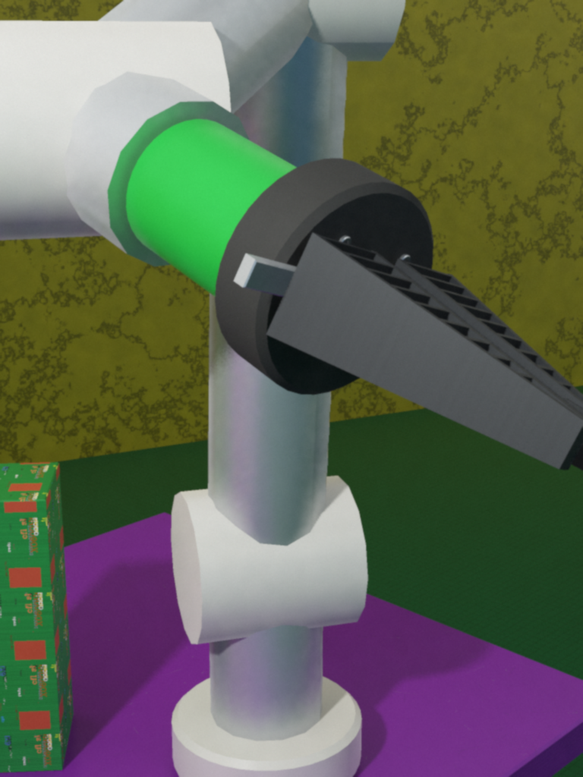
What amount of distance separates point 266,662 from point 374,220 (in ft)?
1.30

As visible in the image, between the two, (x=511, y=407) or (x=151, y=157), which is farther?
(x=151, y=157)

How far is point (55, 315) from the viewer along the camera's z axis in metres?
3.29

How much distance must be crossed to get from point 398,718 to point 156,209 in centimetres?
50.2

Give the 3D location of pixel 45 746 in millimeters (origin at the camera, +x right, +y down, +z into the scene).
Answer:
(-160, 232, 776)

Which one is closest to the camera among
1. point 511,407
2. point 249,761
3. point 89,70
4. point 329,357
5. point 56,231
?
point 511,407

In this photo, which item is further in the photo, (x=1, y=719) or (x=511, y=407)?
(x=1, y=719)

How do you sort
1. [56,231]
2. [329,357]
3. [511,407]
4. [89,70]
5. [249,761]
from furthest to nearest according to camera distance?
[249,761] → [56,231] → [89,70] → [329,357] → [511,407]

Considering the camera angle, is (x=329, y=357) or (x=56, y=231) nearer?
(x=329, y=357)

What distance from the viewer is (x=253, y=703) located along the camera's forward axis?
0.75m

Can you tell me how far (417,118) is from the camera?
3.62 m

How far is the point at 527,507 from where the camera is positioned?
3.06 m

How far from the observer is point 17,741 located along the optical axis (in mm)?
773

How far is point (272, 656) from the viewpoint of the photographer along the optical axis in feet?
2.42

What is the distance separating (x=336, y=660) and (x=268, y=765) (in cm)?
19.9

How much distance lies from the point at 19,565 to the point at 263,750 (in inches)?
7.46

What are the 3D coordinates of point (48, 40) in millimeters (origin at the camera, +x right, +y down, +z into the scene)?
(-101, -145, 499)

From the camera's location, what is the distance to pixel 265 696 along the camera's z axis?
2.441ft

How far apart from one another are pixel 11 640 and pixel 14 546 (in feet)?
0.21

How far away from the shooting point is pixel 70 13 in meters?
3.11

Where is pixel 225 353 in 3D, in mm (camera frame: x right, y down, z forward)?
(-38, -20, 678)

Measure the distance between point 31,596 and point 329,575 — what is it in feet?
0.61

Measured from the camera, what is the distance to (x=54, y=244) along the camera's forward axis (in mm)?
3240
